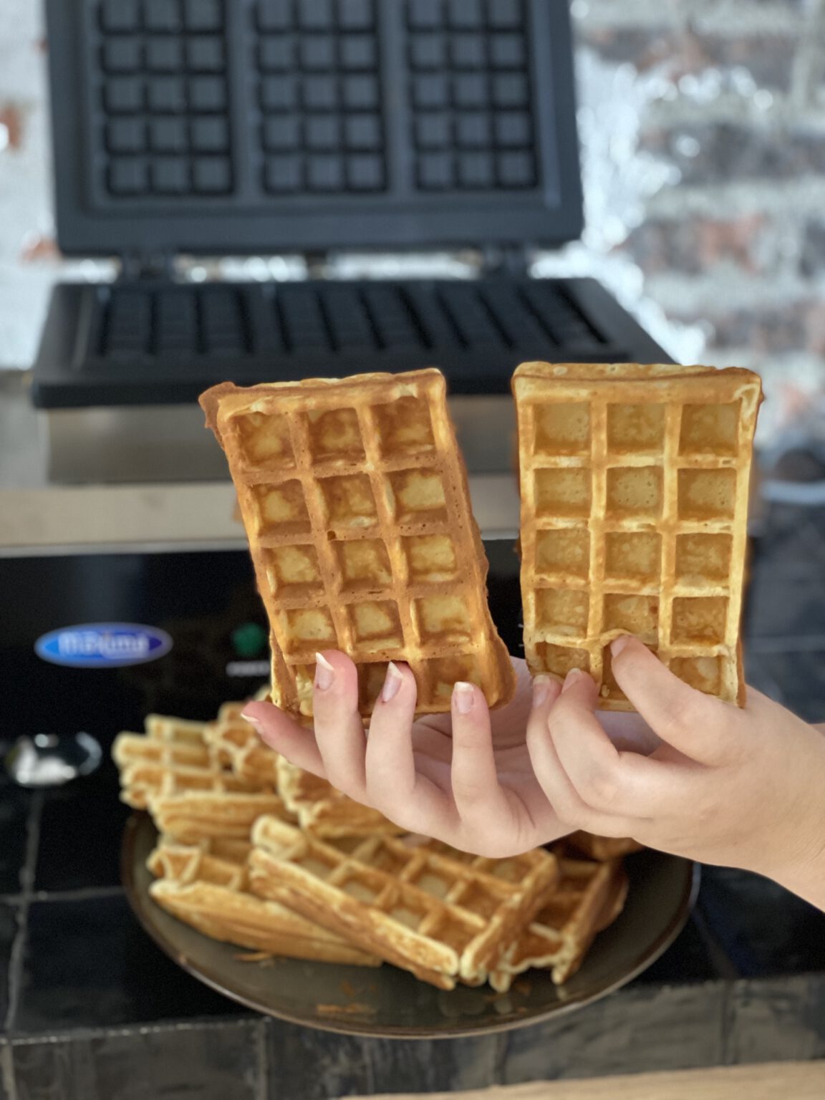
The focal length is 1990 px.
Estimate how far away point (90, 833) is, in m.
1.152
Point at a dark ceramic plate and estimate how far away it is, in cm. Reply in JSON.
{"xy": [400, 990], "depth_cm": 98.3}
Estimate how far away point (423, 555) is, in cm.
82.4
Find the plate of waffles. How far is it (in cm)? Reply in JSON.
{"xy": [369, 896], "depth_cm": 101.7}
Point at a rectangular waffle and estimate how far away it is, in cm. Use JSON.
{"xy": [362, 535], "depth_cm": 81.9}
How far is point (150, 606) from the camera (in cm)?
115.9
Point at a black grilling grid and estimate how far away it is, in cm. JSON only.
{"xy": [334, 319], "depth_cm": 122.4}
